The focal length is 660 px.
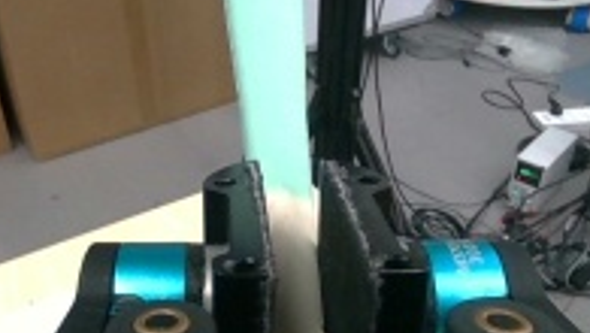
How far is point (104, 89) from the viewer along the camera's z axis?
1959 mm

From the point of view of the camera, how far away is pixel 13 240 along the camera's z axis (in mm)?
1639

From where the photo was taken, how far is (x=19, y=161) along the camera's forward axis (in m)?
1.935

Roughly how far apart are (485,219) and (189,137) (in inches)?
35.91

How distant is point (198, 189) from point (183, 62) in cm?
46.9

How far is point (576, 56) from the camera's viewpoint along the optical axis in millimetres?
2492

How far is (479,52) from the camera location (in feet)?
8.224

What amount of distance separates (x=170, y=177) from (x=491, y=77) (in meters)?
1.184

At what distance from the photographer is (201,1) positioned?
201.5 cm

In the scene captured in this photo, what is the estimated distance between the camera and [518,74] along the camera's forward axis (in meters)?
2.378

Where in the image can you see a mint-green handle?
(264, 13)

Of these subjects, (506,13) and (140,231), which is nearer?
(140,231)

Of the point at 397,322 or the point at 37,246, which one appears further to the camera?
the point at 37,246

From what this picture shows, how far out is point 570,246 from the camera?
62.97 inches

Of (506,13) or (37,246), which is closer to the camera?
(37,246)

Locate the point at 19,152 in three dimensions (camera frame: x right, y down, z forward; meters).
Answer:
(-0.860, -0.043, 1.976)

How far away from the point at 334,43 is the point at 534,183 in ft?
2.287

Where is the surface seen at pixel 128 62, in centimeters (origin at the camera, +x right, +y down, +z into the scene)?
(-50.7, -31.6, 196.6)
